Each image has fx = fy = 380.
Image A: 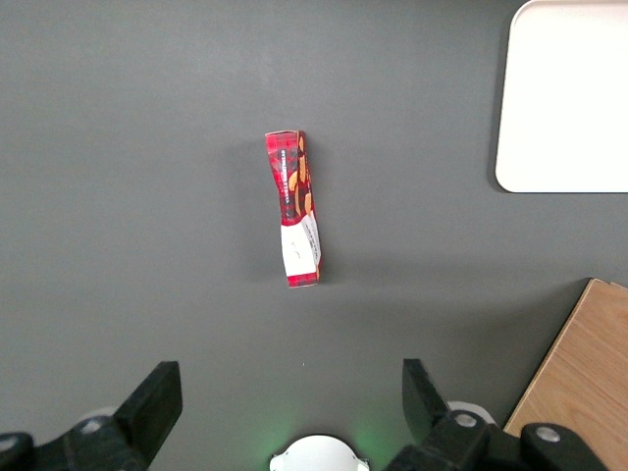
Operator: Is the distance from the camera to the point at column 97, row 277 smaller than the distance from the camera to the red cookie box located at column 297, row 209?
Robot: No
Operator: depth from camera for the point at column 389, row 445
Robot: Roughly 71.3 cm
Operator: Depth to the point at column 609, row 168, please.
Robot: Roughly 57.9 cm
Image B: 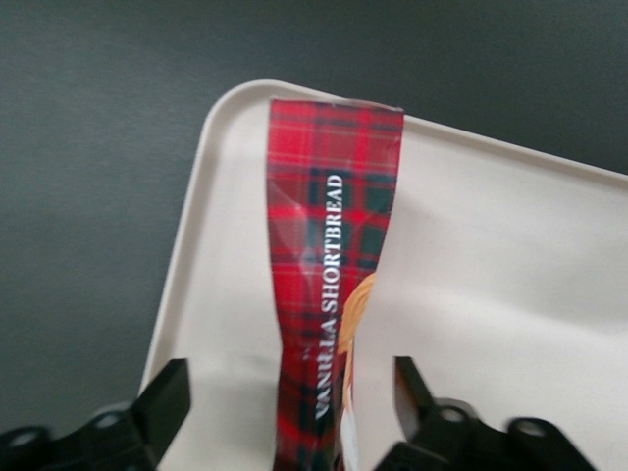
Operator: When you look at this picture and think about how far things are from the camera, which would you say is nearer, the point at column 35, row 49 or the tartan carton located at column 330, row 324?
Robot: The tartan carton located at column 330, row 324
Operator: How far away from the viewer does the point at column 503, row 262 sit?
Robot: Roughly 22.4 cm
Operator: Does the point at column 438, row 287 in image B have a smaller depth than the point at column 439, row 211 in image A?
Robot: Yes
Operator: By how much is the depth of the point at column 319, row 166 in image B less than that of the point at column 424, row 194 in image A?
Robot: 49.2 cm
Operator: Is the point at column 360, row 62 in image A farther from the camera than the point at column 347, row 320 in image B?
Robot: Yes
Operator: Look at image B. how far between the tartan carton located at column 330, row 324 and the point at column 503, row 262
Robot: Roughly 16.0 cm
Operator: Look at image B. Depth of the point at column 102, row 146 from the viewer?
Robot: Roughly 20.8 cm
